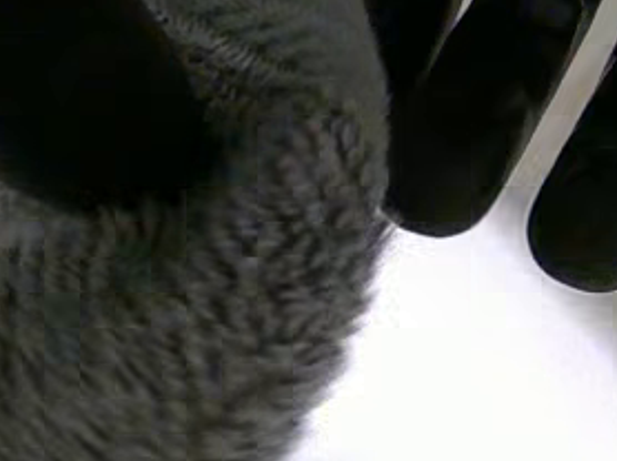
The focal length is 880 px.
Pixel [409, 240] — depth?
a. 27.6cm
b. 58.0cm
b
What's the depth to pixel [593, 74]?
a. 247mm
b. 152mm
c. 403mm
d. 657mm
d
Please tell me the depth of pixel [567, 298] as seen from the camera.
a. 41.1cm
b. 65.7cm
b
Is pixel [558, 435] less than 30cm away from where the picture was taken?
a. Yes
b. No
b
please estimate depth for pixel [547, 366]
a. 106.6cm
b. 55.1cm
b
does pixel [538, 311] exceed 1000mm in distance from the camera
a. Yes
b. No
b
